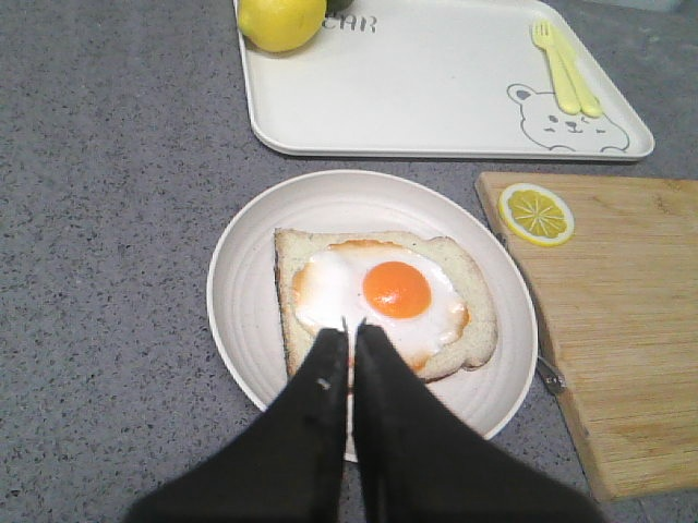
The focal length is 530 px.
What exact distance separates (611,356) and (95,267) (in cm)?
32.0

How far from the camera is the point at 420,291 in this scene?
0.32 meters

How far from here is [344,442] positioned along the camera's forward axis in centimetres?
9.8

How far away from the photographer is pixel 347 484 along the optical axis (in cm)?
28.0

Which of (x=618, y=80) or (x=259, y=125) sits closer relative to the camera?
(x=259, y=125)

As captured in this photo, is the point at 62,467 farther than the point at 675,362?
No

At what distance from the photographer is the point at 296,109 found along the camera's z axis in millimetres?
440

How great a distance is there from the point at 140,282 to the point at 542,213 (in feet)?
0.94

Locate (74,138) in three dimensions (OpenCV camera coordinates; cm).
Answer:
(-18.9, -6.8, 37.1)

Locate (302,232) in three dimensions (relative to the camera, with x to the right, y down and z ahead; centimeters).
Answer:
(-3.0, -0.3, 34.2)

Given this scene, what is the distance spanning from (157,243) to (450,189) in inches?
8.84

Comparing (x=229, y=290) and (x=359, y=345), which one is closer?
(x=359, y=345)

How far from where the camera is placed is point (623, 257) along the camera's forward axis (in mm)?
400

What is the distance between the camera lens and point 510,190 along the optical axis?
41.3 centimetres

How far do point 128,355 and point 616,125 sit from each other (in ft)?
1.58

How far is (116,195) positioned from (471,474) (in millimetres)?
335

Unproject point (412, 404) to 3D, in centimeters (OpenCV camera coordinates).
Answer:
(1.0, 2.6, 8.3)

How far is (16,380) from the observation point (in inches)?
10.58

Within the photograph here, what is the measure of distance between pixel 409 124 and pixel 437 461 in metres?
0.42

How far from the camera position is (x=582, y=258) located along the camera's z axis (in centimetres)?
38.9

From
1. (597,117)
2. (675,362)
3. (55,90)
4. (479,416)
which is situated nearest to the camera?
(479,416)

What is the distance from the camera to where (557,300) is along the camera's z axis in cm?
35.8

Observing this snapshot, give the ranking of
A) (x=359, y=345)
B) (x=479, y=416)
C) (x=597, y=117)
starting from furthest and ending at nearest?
(x=597, y=117)
(x=479, y=416)
(x=359, y=345)
